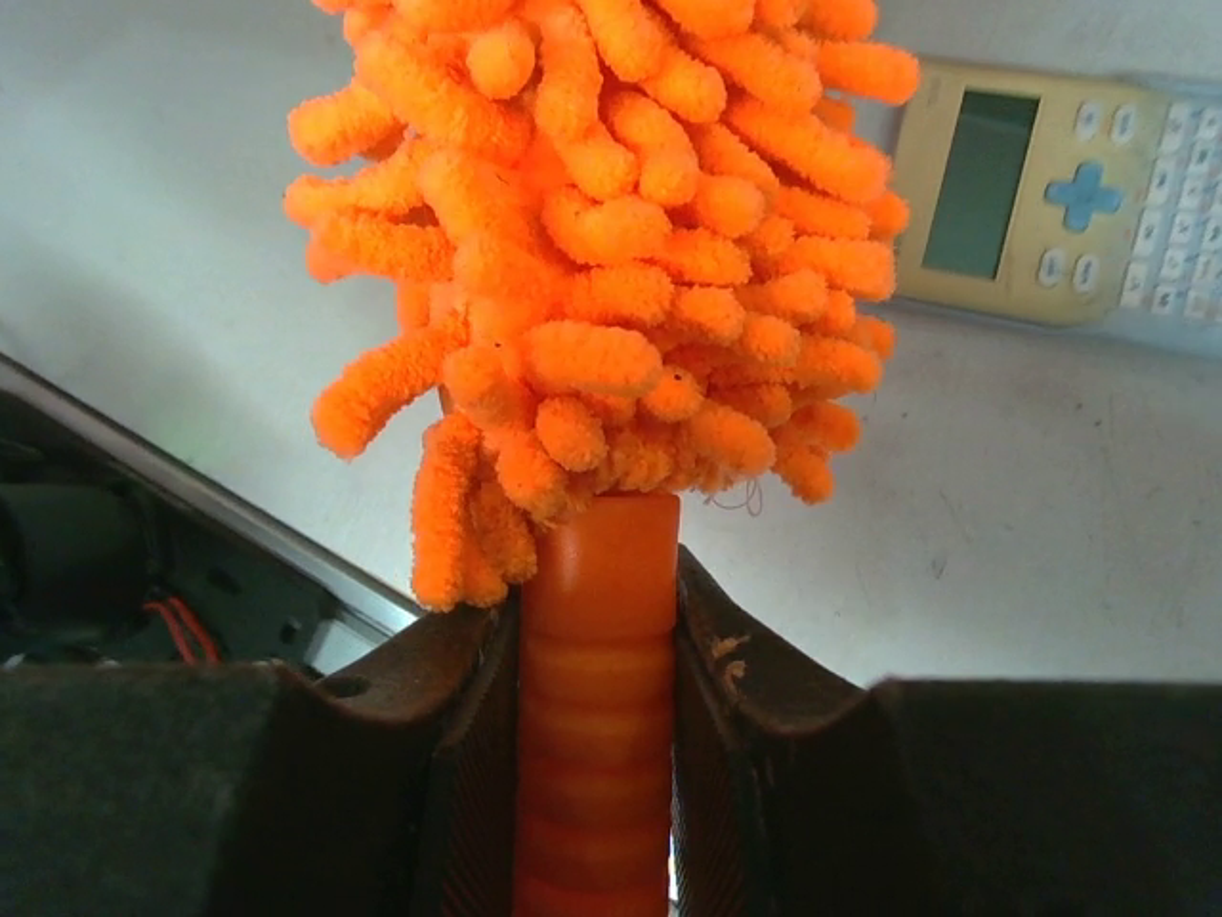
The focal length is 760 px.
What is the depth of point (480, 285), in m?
0.095
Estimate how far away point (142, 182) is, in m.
0.325
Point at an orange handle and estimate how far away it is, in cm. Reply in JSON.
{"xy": [596, 698], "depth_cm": 10.8}
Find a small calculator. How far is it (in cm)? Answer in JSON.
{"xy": [1062, 195], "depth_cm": 23.3}
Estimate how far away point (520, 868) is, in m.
0.111
